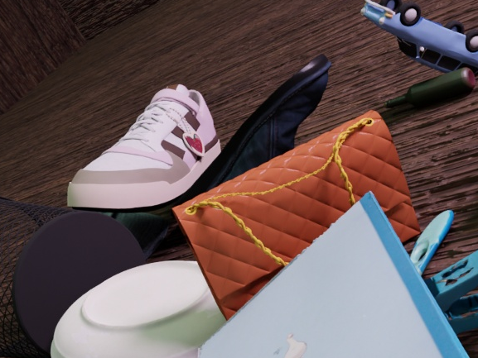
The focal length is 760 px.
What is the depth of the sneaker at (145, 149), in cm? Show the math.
Edge pixels: (197, 90), (80, 208)
Real size across the view ≈ 19.8 cm
Size in pixels = √((197 − 80)² + (208 − 90)²) = 166 px
Distance from the camera = focal length × real size ÷ size in pixels = 760 × 19.8 ÷ 166 = 90.7 cm
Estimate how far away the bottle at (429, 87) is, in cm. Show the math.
Edge pixels: (385, 105), (475, 77)
Real size across the view ≈ 10.0 cm
Size in pixels = √((475 − 385)² + (105 − 77)²) = 94 px
Distance from the camera = focal length × real size ÷ size in pixels = 760 × 10.0 ÷ 94 = 80.9 cm
